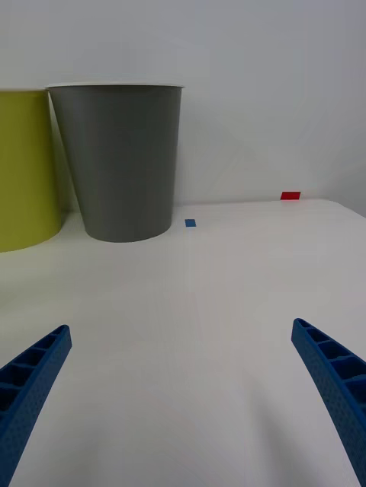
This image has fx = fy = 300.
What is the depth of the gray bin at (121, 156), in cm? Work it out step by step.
Physical size ≈ 22.8 cm
Edge pixels: (115, 84), (115, 241)
Size in the image = 241 - 84 = 157 px
Depth = focal length × physical size / size in the image = 300 × 22.8 / 157 = 43.6 cm
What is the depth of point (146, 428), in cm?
20.7
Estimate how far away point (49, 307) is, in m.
0.336
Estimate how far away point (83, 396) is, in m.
0.231
